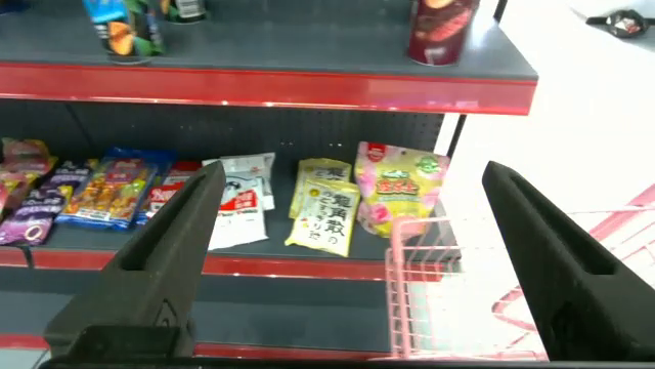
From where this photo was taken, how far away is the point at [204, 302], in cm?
105 centimeters
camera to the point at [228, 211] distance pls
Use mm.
741 millimeters
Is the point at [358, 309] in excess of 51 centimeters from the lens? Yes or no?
yes
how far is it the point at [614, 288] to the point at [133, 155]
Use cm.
97 centimeters
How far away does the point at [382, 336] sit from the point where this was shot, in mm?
990 millimeters
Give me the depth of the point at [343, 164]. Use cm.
88 centimeters
